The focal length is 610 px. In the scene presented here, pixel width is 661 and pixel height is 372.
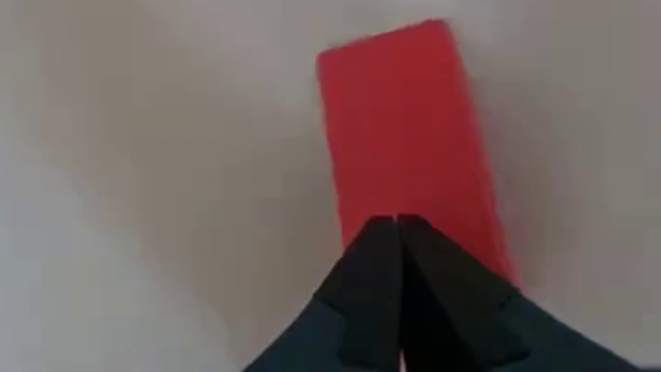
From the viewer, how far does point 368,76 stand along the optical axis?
113 millimetres

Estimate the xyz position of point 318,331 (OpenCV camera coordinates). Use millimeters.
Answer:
(-1, 15, 66)

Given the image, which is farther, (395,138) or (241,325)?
(241,325)

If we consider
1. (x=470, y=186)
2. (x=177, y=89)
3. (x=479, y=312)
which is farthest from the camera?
(x=177, y=89)

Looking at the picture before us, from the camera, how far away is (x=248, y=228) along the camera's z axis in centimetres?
12.9

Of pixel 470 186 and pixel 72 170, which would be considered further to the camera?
pixel 72 170

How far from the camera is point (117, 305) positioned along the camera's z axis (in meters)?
0.139

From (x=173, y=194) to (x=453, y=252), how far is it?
0.225 feet

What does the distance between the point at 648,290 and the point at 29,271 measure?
133mm

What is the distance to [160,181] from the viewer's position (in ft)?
0.435

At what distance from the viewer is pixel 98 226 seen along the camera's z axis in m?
0.138

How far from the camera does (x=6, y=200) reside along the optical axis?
14.3 cm

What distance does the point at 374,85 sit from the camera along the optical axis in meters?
0.113

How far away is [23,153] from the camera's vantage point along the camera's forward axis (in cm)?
14.0

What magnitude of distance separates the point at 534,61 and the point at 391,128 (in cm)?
2.9

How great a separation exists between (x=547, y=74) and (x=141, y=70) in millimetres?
84

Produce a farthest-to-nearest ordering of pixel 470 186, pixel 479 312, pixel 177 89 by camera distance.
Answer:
pixel 177 89 → pixel 470 186 → pixel 479 312

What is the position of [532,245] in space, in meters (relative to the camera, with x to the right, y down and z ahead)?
(0.038, 0.011, 0.115)

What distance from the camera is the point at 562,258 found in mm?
114

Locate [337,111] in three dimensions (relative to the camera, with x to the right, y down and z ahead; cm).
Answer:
(0.1, -1.4, 11.5)

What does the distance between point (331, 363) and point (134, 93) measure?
0.092 meters

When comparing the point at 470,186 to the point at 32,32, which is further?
the point at 32,32

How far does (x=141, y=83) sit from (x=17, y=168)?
0.038 meters
